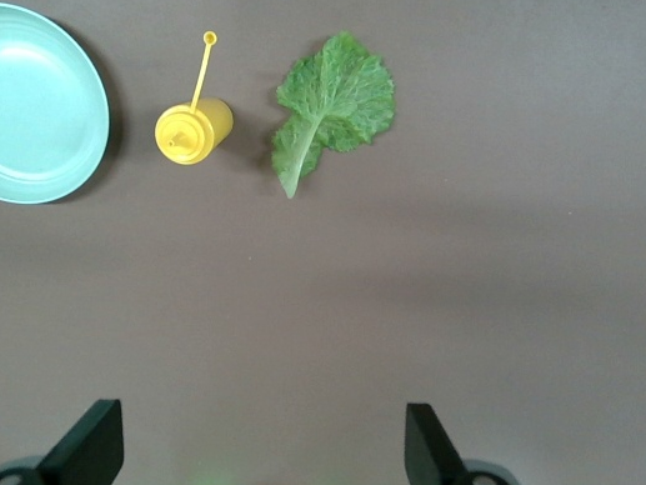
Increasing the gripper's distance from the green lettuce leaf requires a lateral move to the left.
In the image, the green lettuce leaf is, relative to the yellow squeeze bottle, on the right.
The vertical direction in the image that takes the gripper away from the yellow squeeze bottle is down.
